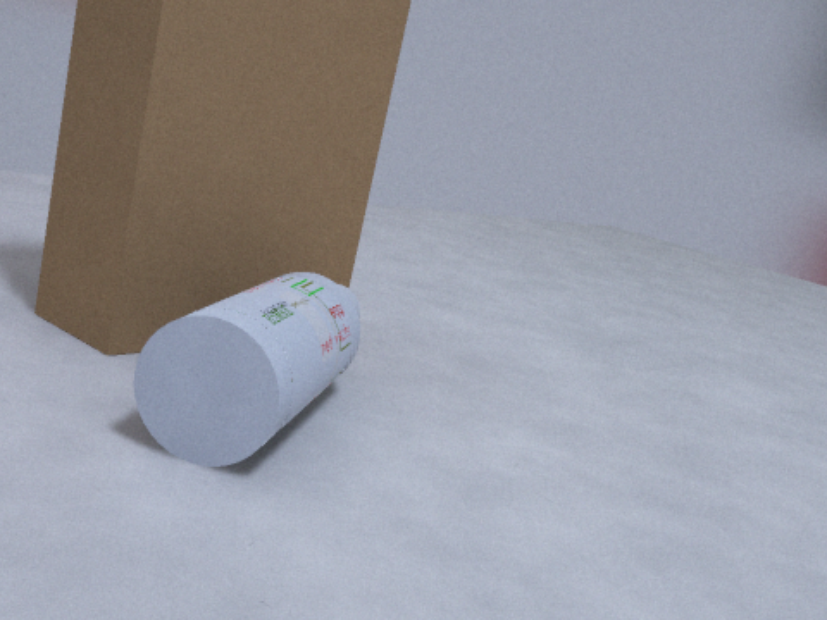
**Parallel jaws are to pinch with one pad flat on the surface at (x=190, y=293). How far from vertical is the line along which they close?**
around 90°

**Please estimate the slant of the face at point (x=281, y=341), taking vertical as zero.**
around 47°

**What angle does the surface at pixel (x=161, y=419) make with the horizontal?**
around 90°

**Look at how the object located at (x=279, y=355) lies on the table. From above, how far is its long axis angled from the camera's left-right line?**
around 79°

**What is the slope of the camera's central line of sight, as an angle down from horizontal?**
around 12°

